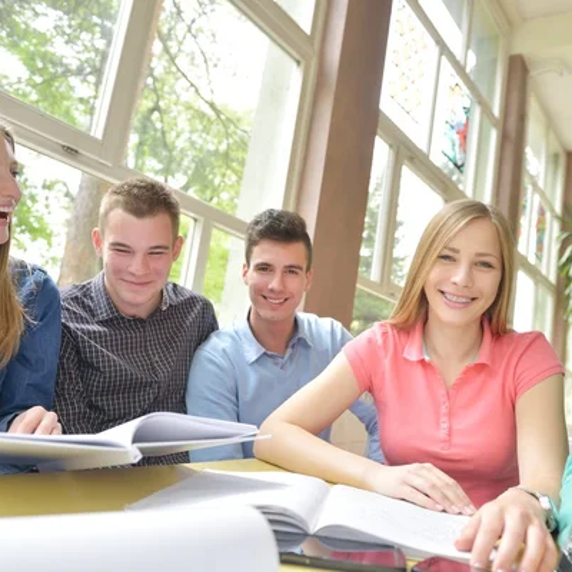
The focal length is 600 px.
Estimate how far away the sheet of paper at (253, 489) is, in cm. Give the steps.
Edges: (128, 506), (313, 531)
Actual span ~ 21.3 cm
Span in the image = sqrt((313 - 128)**2 + (531 - 506)**2) = 187 px
Distance from the camera = focal length * actual span / span in the image = 600 * 21.3 / 187 = 68.3 cm
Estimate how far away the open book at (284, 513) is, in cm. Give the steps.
Edges: (141, 498), (470, 554)
Actual span ~ 36.9 cm
Span in the image = sqrt((470 - 141)**2 + (554 - 498)**2) = 334 px
Distance from the camera = focal length * actual span / span in the image = 600 * 36.9 / 334 = 66.3 cm
